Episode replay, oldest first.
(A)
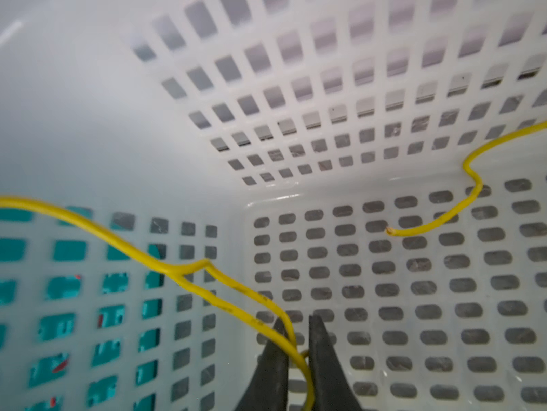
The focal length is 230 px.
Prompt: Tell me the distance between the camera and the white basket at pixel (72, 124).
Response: Roughly 76 millimetres from the viewpoint.

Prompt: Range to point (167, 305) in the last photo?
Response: Roughly 98 millimetres.

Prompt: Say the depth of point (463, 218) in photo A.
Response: It's roughly 94 millimetres from the lens.

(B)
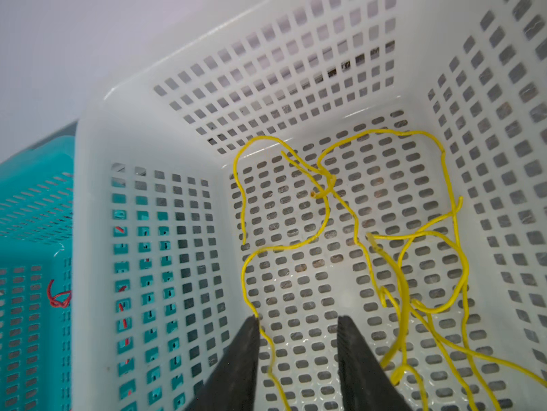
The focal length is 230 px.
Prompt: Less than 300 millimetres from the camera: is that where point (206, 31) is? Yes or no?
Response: Yes

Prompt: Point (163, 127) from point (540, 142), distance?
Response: Close to 221 millimetres.

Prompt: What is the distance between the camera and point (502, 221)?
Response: It's 113 millimetres away.

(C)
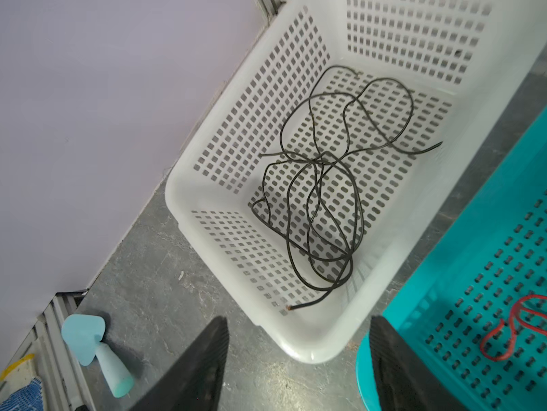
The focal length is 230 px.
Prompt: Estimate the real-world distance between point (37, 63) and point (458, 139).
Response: About 507 millimetres apart.

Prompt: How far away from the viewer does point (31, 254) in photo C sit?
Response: 460 millimetres.

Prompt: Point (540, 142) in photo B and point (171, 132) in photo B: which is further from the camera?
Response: point (171, 132) in photo B

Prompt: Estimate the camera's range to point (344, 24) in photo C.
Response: 301 millimetres from the camera.

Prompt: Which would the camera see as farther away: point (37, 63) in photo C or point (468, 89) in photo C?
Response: Point (37, 63) in photo C is deeper.

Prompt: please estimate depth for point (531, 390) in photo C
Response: It's about 177 millimetres away.

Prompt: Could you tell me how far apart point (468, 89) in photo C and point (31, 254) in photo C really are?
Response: Somewhere around 710 millimetres.

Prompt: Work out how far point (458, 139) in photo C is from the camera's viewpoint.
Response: Maybe 162 millimetres.

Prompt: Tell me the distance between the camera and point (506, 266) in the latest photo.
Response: Looks like 200 millimetres.

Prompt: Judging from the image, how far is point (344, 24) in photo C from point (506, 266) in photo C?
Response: My estimate is 332 millimetres.

